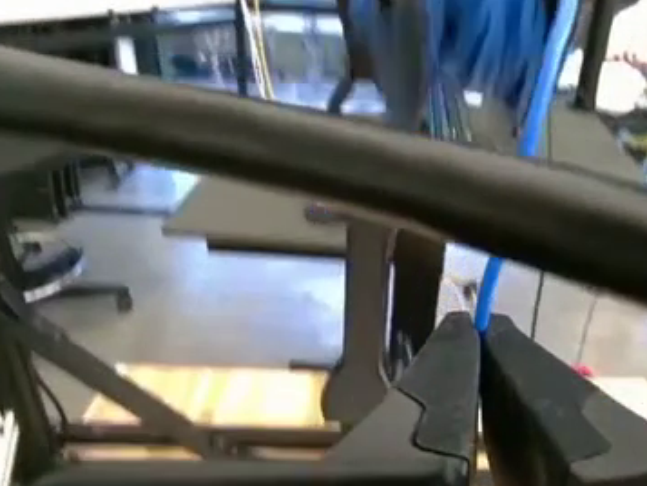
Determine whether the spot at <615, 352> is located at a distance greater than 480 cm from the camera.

nope

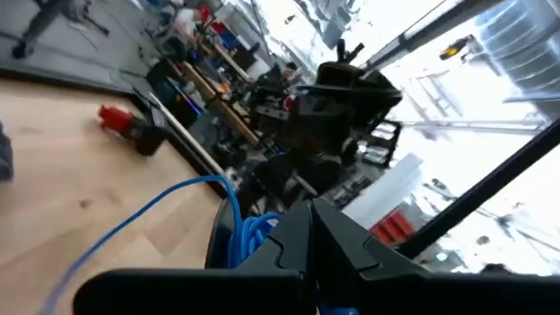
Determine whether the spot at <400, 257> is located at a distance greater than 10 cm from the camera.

nope

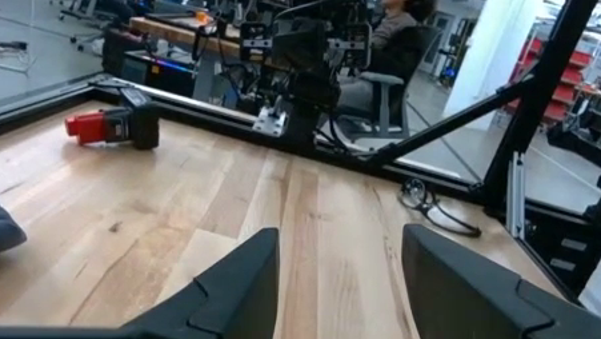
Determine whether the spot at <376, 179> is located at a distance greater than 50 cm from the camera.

yep

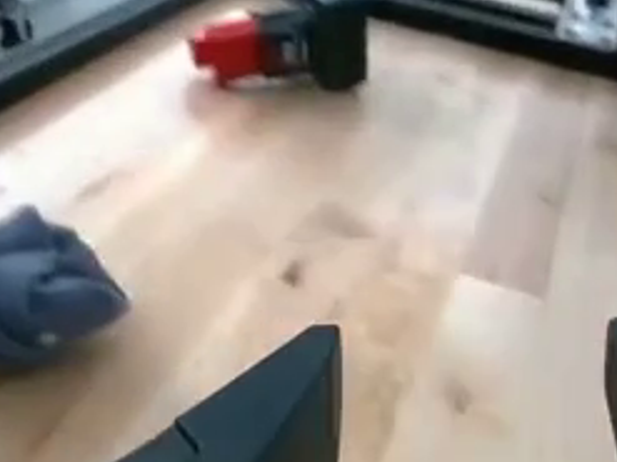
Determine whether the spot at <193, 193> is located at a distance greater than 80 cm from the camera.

nope

